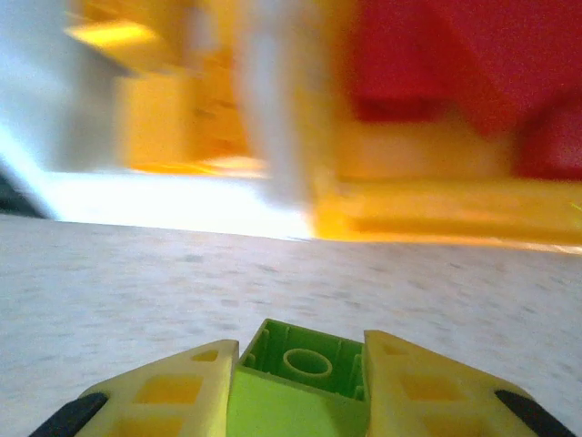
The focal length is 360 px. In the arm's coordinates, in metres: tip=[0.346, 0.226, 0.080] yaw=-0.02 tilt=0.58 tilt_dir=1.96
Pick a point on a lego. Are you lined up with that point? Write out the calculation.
Lego: at (318, 404)
Going straight down, the gripper lands at: (302, 348)
Error right in the picture ≈ 0.008 m
Error up in the picture ≈ -0.008 m
Picture right, in the arm's axes = (cos(yaw), sin(yaw)) = (cos(-0.02), sin(-0.02)) = (1.000, -0.020)
Picture up, in the arm's axes = (-sin(yaw), cos(yaw)) = (0.020, 1.000)
Move = error right × picture right + error up × picture up = 0.008 × (1.000, -0.020) + (-0.008) × (0.020, 1.000) = (0.008, -0.008) m
Goal = tip + move = (0.346, 0.226) + (0.008, -0.008) = (0.354, 0.218) m
Length of the move = √(0.008² + (-0.008)²) = 0.011 m
Lined up (within 0.02 m)? 0.011 < 0.02, so yes
